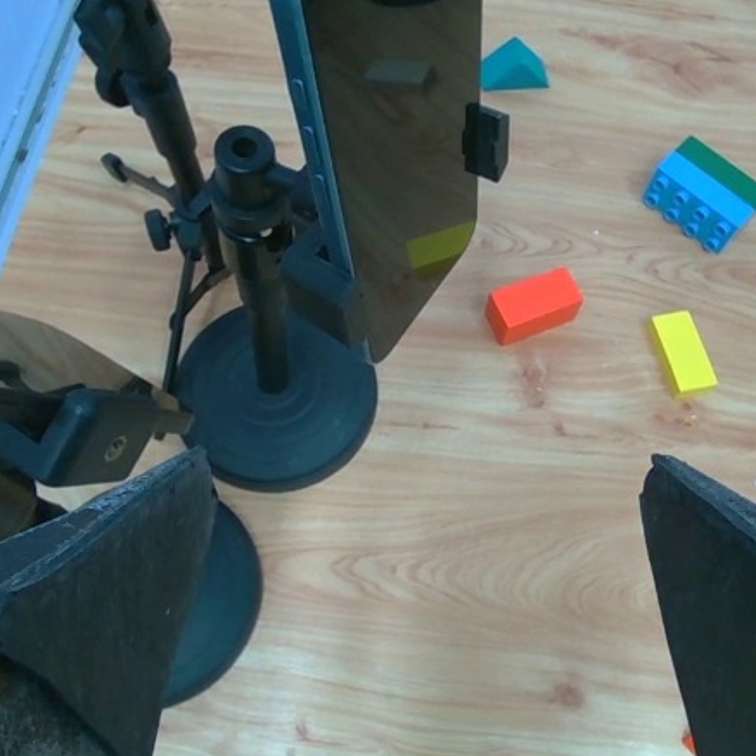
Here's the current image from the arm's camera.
The Euclidean distance from the gripper fingertips to the phone seen at (376, 18) is 9.6 centimetres.
The approach-axis offset between the TCP and the round-based stand seen at (281, 438) is 14.5 centimetres.
Relative to my fingers, the round-based stand seen at (281, 438) is on my left.
